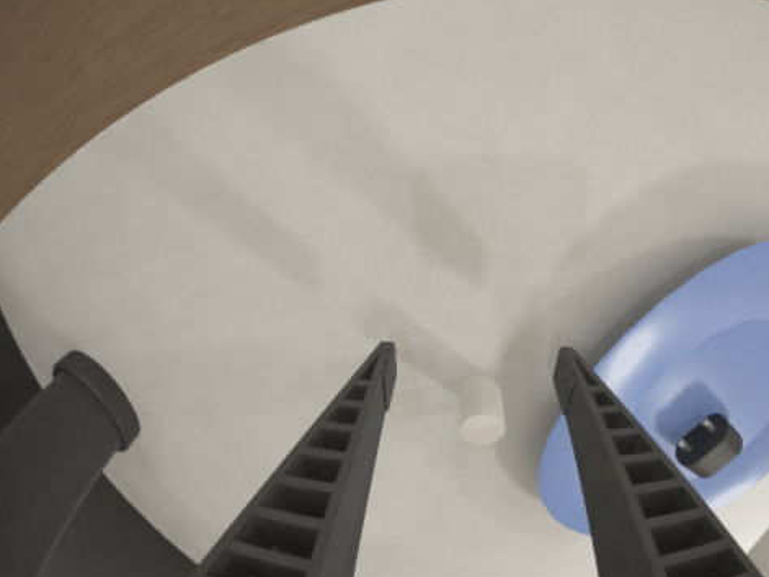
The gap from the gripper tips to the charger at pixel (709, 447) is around 16.1 cm.
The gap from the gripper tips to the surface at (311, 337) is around 7.9 cm.
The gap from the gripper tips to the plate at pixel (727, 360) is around 14.9 cm.
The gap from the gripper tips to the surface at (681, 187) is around 11.5 cm.
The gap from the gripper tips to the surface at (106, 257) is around 21.0 cm.
